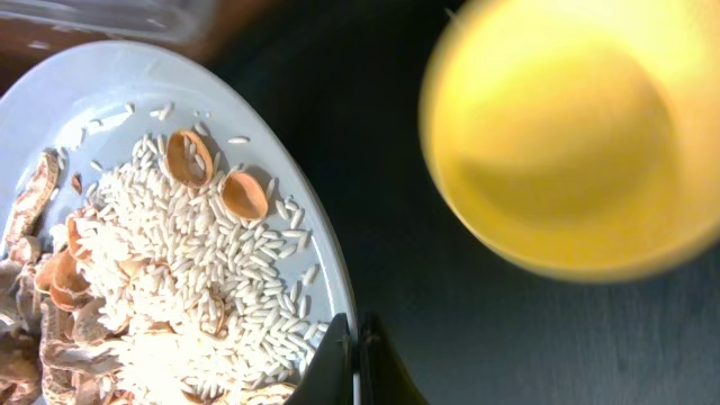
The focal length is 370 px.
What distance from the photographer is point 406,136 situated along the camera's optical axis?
204 mm

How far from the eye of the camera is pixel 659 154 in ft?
0.499

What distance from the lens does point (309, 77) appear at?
0.214m

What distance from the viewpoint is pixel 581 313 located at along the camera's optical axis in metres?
0.186

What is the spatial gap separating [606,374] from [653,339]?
2.8cm

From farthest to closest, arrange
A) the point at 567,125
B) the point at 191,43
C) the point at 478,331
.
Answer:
the point at 191,43
the point at 478,331
the point at 567,125

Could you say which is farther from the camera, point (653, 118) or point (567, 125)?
point (567, 125)

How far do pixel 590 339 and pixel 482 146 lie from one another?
4.45 inches

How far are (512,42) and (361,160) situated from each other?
0.096 metres

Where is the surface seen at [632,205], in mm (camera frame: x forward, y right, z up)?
(155, 116, -1)

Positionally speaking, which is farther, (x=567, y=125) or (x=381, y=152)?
(x=381, y=152)

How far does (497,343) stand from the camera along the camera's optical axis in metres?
0.195

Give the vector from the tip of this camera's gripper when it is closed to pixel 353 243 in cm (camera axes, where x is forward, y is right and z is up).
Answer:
(11.6, -0.3, 1.1)

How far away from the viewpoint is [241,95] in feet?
0.737

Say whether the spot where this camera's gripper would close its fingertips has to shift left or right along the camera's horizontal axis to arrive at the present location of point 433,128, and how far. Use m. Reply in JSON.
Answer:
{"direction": "right", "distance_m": 0.038}

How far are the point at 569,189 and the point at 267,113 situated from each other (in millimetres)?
171

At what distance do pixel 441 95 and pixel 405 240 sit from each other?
0.080 meters

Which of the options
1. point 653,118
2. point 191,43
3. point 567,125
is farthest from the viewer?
point 191,43

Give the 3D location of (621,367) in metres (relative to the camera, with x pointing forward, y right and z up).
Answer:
(0.182, 0.131, -0.083)

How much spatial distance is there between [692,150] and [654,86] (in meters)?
0.031

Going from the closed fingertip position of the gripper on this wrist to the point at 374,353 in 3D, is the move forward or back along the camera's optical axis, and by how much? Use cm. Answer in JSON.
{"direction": "back", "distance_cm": 2.5}

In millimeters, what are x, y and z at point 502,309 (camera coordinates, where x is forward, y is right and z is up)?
(195, 75, -57)

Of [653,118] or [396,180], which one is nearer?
[653,118]

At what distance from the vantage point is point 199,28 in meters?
0.229

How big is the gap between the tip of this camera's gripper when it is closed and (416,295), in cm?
11.5

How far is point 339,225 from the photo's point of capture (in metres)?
0.213

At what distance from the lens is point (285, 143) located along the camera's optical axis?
0.220 meters
